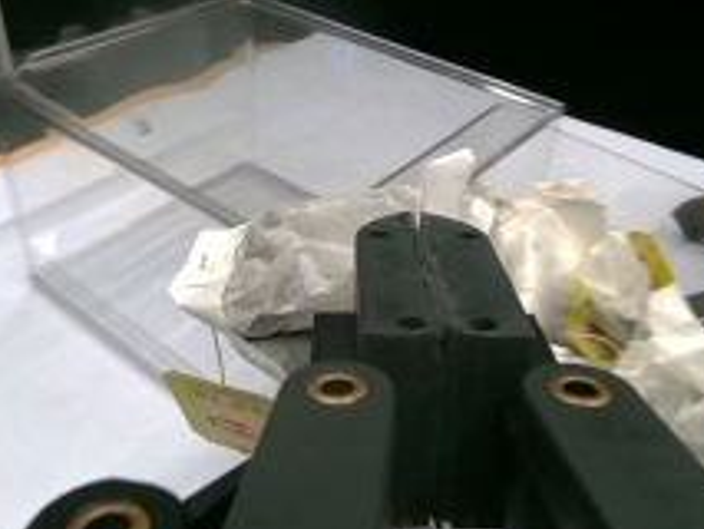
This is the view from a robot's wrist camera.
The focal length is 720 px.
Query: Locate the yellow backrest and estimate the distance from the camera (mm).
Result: not found
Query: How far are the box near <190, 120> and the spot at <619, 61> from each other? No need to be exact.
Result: about 628 mm
